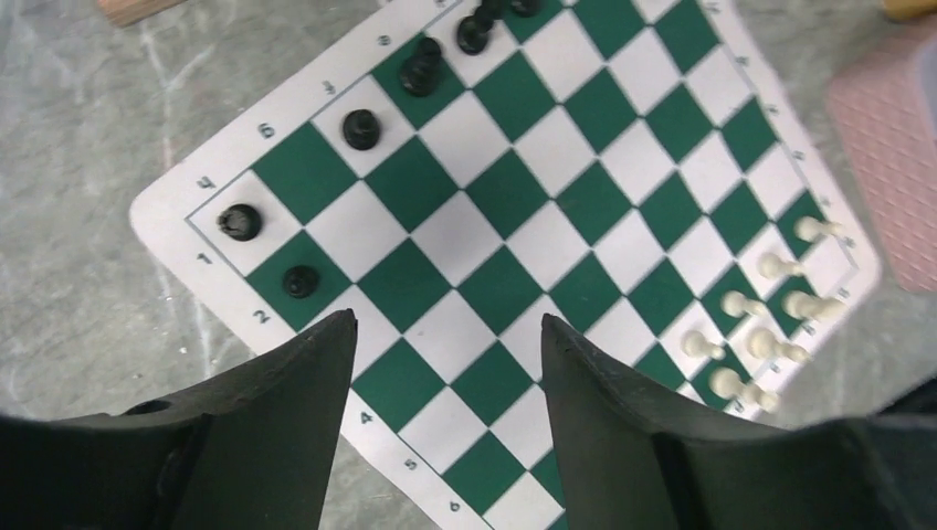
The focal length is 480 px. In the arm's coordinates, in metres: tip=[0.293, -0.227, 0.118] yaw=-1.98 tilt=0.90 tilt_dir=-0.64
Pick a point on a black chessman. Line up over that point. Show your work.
Black chessman: pixel (421, 71)
Spot straight below the gripper: (400, 296)
Gap right in the picture ≈ 0.004 m
Gap up in the picture ≈ 0.105 m
Picture right, in the arm's axes = (cos(yaw), sin(yaw)) = (cos(-1.98), sin(-1.98)) = (-0.398, -0.917)
Picture up, in the arm's axes = (-sin(yaw), cos(yaw)) = (0.917, -0.398)
Move = gap right * picture right + gap up * picture up = 0.004 * (-0.398, -0.917) + 0.105 * (0.917, -0.398) = (0.095, -0.045) m
New position = tip + move = (0.293, -0.227) + (0.095, -0.045) = (0.388, -0.272) m
Length of the move = sqrt(0.095^2 + (-0.045)^2) = 0.105 m
Lined up already (within 0.02 m)? 0.105 >= 0.02, so no
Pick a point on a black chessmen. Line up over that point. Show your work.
Black chessmen: pixel (239, 220)
Spot straight below the gripper: (400, 296)
Gap right in the picture ≈ -0.074 m
Gap up in the picture ≈ 0.035 m
Picture right, in the arm's axes = (cos(yaw), sin(yaw)) = (cos(-1.98), sin(-1.98)) = (-0.398, -0.917)
Picture up, in the arm's axes = (-sin(yaw), cos(yaw)) = (0.917, -0.398)
Move = gap right * picture right + gap up * picture up = -0.074 * (-0.398, -0.917) + 0.035 * (0.917, -0.398) = (0.062, 0.054) m
New position = tip + move = (0.293, -0.227) + (0.062, 0.054) = (0.355, -0.173) m
Length of the move = sqrt(0.062^2 + 0.054^2) = 0.082 m
Lined up already (within 0.02 m)? 0.082 >= 0.02, so no
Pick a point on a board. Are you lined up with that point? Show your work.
Board: pixel (583, 188)
Spot straight below the gripper: (400, 296)
Gap right in the picture ≈ 0.103 m
Gap up in the picture ≈ 0.060 m
Picture right, in the arm's axes = (cos(yaw), sin(yaw)) = (cos(-1.98), sin(-1.98)) = (-0.398, -0.917)
Picture up, in the arm's axes = (-sin(yaw), cos(yaw)) = (0.917, -0.398)
Move = gap right * picture right + gap up * picture up = 0.103 * (-0.398, -0.917) + 0.060 * (0.917, -0.398) = (0.014, -0.118) m
New position = tip + move = (0.293, -0.227) + (0.014, -0.118) = (0.307, -0.345) m
Length of the move = sqrt(0.014^2 + (-0.118)^2) = 0.119 m
Lined up (within 0.02 m)? 0.119 >= 0.02, so no
